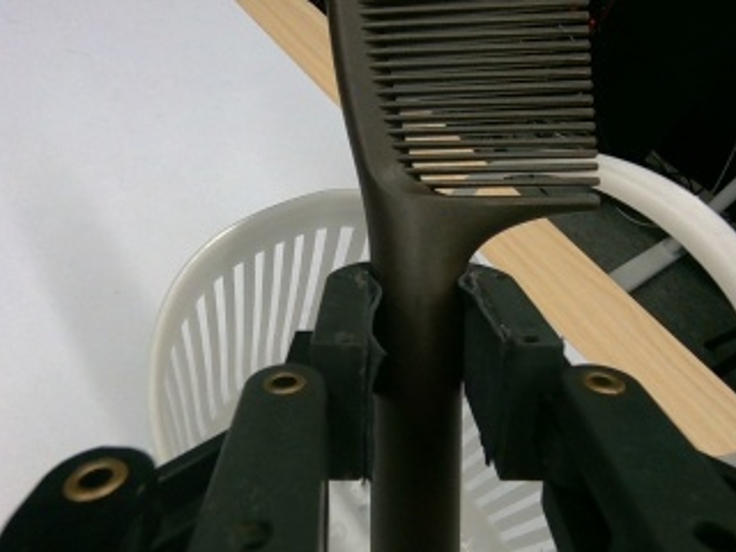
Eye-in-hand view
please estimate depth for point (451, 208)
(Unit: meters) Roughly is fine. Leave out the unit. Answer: 0.08
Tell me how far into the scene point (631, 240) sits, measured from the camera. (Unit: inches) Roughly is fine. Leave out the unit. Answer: 59
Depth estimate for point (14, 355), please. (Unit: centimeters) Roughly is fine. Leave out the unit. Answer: 18
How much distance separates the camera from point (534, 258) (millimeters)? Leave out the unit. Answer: 313
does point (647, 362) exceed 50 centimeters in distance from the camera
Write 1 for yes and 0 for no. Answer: 0
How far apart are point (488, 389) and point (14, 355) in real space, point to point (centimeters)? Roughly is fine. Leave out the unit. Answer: 18
